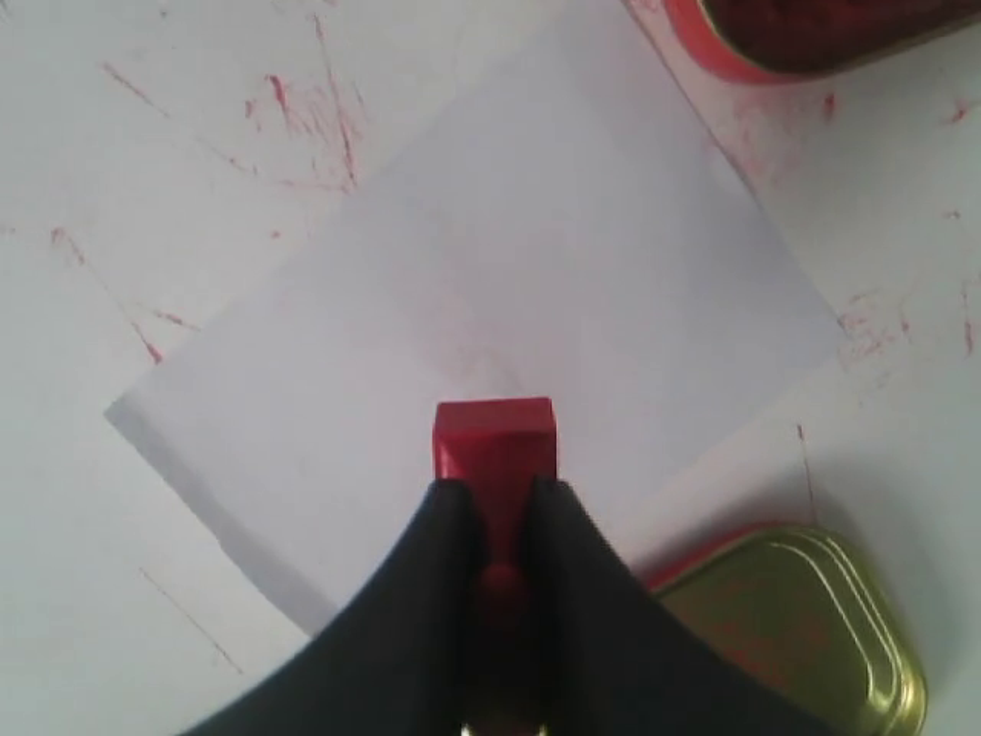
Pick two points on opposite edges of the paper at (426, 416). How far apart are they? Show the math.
Real span ≈ 15.7 cm
Opposite edges: (248, 572), (723, 158)
Span in pixels = √((723 - 248)² + (572 - 158)²) = 630 px
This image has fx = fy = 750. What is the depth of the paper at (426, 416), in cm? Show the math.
Depth = focal length · real span / span in pixels = 750 · 15.7 / 630 = 18.7 cm
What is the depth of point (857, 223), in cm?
19.1
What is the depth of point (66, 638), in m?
0.192
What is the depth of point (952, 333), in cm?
19.8
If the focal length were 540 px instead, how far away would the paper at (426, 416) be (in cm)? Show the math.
Depth = focal length · real span / span in pixels = 540 · 15.7 / 630 = 13.5 cm
